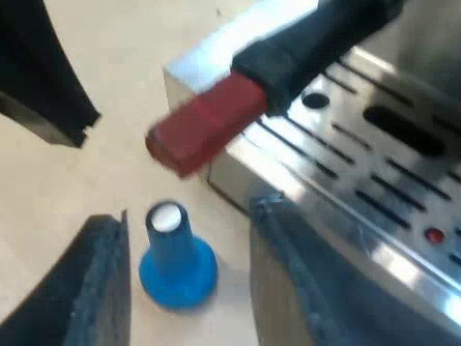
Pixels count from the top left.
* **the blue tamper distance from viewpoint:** 370mm.
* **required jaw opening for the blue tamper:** 46mm.
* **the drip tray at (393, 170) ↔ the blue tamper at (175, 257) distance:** 140mm.
